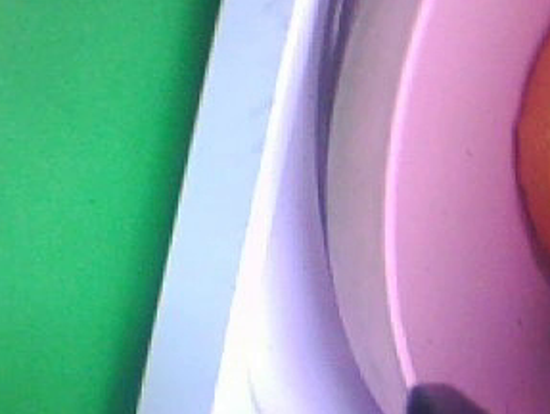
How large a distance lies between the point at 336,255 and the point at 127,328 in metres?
0.07

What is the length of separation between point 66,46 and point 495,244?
5.51 inches

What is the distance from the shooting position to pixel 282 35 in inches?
9.28

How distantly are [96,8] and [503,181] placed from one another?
0.13 m

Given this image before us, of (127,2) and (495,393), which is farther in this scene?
(495,393)

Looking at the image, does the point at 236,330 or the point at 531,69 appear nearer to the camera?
the point at 236,330

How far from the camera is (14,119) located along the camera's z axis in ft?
0.73

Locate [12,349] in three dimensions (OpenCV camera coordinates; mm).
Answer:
(-65, 35, 232)

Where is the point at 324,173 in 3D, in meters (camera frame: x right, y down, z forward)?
(0.012, -0.008, 0.236)

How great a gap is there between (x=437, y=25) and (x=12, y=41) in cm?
11.0

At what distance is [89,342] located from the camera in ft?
0.81

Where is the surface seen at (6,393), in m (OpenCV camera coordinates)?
(-0.066, 0.046, 0.233)

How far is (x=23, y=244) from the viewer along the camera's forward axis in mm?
230

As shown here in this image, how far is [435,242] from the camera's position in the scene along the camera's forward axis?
270 millimetres

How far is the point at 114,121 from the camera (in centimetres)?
24.4

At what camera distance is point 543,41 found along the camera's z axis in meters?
0.29

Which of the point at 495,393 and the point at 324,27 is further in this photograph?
the point at 495,393

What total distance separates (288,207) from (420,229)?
46 millimetres

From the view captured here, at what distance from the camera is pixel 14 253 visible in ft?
0.75

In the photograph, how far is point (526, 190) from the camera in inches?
11.54

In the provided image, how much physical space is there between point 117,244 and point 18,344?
0.04 meters
